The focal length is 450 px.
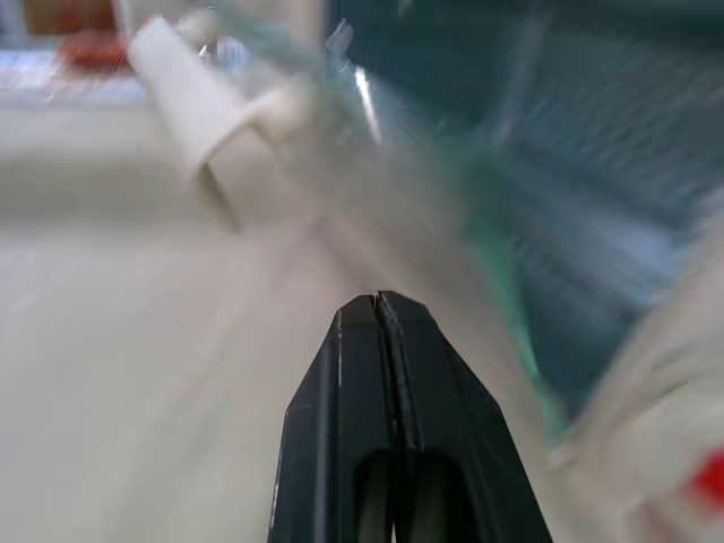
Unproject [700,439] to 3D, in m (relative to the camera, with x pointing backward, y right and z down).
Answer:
(-0.112, 0.087, 0.043)

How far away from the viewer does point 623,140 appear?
0.33 metres

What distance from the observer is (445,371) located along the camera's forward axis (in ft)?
0.22

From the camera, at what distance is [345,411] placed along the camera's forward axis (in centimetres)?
6.1

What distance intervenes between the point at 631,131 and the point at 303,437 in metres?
0.36

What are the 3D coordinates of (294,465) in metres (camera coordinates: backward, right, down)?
(-0.058, -0.008, 0.025)

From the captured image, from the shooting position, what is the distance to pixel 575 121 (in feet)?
1.18

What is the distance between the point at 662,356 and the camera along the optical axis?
126mm

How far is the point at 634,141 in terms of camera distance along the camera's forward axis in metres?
0.32

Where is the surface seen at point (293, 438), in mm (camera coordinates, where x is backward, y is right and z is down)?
(-61, -9, 23)

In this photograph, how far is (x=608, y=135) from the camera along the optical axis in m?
0.34

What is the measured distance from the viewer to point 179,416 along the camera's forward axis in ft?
0.67

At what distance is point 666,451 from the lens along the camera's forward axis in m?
0.12
